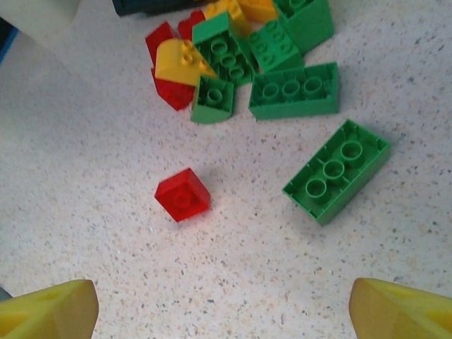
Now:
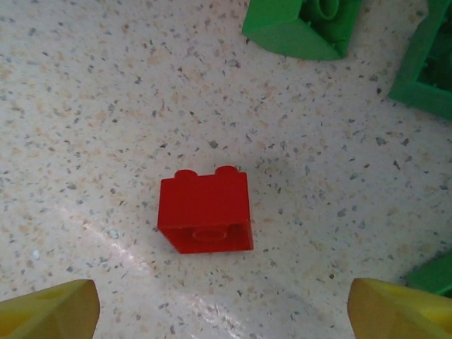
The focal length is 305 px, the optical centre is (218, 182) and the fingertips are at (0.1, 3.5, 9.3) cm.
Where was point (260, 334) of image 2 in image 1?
[226, 260]
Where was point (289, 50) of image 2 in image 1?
[213, 120]
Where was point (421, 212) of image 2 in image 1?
[292, 165]
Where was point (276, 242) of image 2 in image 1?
[225, 206]
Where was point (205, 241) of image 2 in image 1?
[182, 207]
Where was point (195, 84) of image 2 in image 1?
[180, 149]
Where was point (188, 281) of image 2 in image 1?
[186, 241]
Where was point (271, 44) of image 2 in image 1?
[203, 120]
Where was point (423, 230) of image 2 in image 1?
[296, 173]
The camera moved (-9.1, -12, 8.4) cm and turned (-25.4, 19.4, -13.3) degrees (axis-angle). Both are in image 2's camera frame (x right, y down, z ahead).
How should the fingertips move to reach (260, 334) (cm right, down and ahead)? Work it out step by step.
Same point in image 1: (226, 260)
Lens distortion: small
With the camera's turn undone = (226, 260) rotated by (25.4, -19.4, 13.3) degrees = (116, 110)
Shift in y = 110 − 334 = -224 px
Pixels from centre = 110 − 182 = -72 px
Depth = (focal length × move down − pixels from centre × move ahead) ÷ shift = (305 × (-12) − (-72) × 8.4) ÷ (-224) = (-3660 − (-604.8)) ÷ (-224) = -3055.2 ÷ (-224) = 13.6 cm
Right of the camera = (x − centre x) × depth ÷ focal length = (260 − 218) × 13.6 ÷ 305 = 1.9 cm
Down from the camera = (y − centre y) × depth ÷ focal length = (334 − 182) × 13.6 ÷ 305 = 6.8 cm
From the fingertips = (right, down, depth) − fingertips = (1.9, 6.8, 13.6) − (0.1, 3.5, 9.3) = (1.8, 3.3, 4.3) cm
If I closed now, would that point be between the fingertips? no
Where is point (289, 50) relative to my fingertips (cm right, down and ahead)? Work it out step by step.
Same point in image 1: (213, 120)
Lens distortion: small
With the camera's turn undone = (213, 120) rotated by (25.4, -19.4, 13.3) degrees = (129, -71)
Shift in x = 129 − 289 = -160 px
Pixels from centre = 129 − 218 = -89 px
Depth = (focal length × move right − pixels from centre × move ahead) ÷ shift = (305 × (-9.1) − (-89) × 8.4) ÷ (-160) = (-2775.5 − (-747.6)) ÷ (-160) = -2027.9 ÷ (-160) = 12.7 cm
Right of the camera = (x − centre x) × depth ÷ focal length = (289 − 218) × 12.7 ÷ 305 = 3.0 cm
Down from the camera = (y − centre y) × depth ÷ focal length = (50 − 182) × 12.7 ÷ 305 = -5.5 cm
From the fingertips = (right, down, depth) − fingertips = (3.0, -5.5, 12.7) − (0.1, 3.5, 9.3) = (2.9, -9.0, 3.4) cm
If I closed now, would that point be between the fingertips? no
